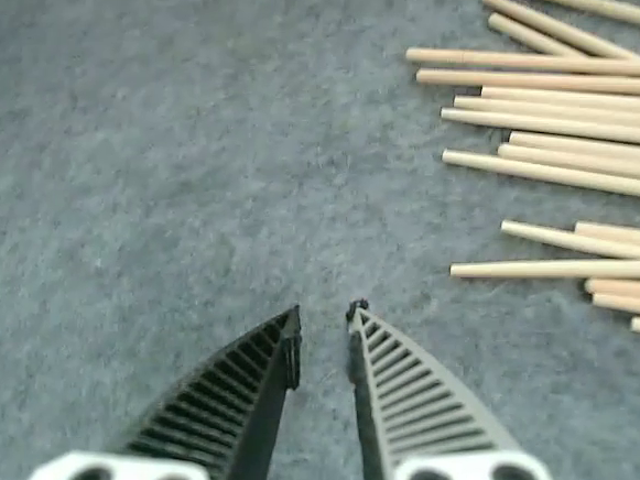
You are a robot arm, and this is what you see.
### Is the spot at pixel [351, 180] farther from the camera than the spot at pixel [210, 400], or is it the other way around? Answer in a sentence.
The spot at pixel [351, 180] is further.

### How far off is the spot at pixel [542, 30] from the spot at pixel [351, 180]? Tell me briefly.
Around 10.3 cm, point to point.

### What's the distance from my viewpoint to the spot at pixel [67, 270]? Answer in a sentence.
Its depth is about 24.8 cm.

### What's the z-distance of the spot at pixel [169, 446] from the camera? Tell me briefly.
Roughly 8.5 cm from the viewpoint.

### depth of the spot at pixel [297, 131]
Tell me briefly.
Around 23.6 cm.

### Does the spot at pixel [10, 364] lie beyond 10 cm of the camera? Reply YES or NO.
YES

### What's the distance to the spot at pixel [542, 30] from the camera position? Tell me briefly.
About 21.5 cm from the camera.

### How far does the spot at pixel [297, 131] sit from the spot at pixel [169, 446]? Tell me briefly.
17.5 cm

